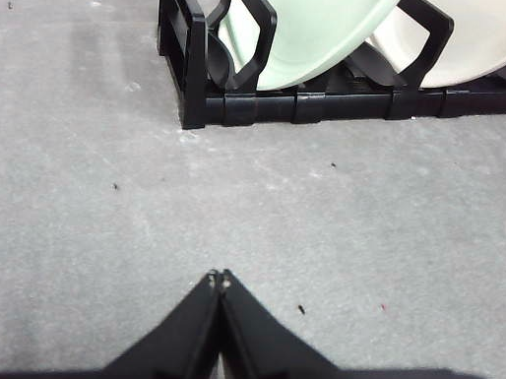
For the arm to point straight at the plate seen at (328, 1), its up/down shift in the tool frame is 0.088m up.
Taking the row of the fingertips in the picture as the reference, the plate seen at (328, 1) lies above it.
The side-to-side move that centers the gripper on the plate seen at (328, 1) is 0.075m right.
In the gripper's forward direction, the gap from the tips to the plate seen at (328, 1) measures 0.220m.
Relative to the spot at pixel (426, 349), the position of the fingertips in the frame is higher.
